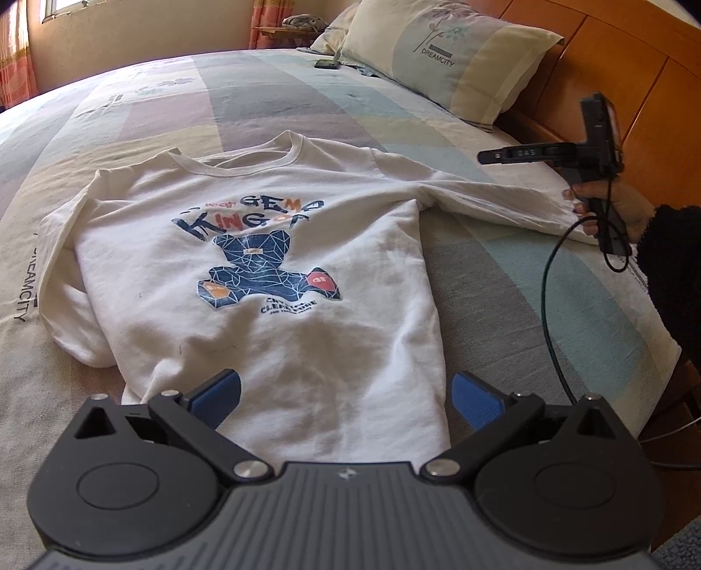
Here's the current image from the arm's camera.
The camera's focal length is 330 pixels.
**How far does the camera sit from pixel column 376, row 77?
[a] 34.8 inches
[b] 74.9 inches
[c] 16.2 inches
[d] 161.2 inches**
a

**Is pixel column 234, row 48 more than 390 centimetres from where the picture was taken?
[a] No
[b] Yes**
a

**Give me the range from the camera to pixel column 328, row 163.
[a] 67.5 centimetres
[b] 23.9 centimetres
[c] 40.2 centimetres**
c

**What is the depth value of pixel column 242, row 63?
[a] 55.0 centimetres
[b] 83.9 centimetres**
b

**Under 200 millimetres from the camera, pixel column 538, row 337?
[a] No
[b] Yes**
a

